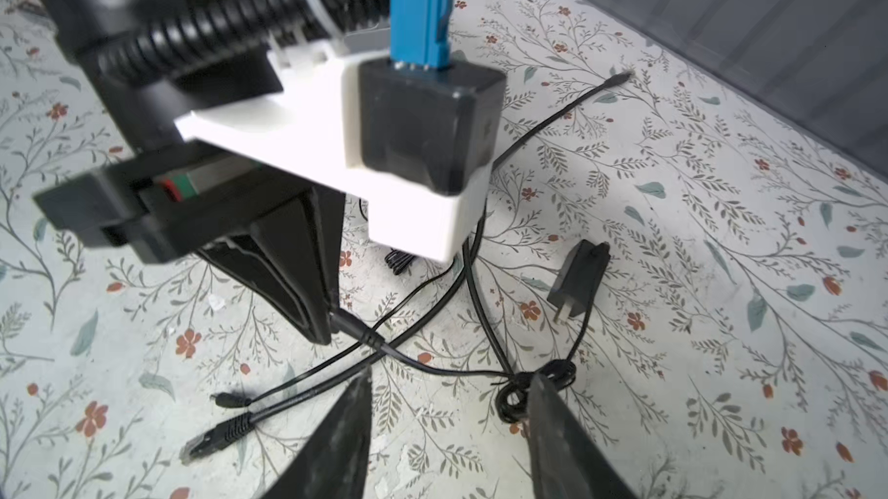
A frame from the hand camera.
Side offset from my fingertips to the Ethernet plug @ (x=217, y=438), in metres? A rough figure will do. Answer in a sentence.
I need to move sideways to line up with the Ethernet plug @ (x=217, y=438), and the move is 0.15 metres to the left.

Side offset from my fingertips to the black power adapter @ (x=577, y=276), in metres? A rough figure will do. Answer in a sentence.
I need to move sideways to line up with the black power adapter @ (x=577, y=276), and the move is 0.11 metres to the right.

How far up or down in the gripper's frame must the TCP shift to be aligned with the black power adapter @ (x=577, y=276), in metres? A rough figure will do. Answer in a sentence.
The TCP, moving up or down in the tool frame to center on the black power adapter @ (x=577, y=276), needs to go 0.09 metres down.

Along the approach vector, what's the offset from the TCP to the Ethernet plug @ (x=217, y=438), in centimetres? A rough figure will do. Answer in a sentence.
Ignoring sideways offset, the Ethernet plug @ (x=217, y=438) is ahead of the fingertips along the approach axis by 7 centimetres.

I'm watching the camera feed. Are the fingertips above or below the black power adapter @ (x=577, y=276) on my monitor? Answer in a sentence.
In the picture, the fingertips are below the black power adapter @ (x=577, y=276).

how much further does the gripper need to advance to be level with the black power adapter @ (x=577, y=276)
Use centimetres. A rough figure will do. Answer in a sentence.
Along the tool axis, the black power adapter @ (x=577, y=276) sits beyond the tool tip by 16 centimetres.

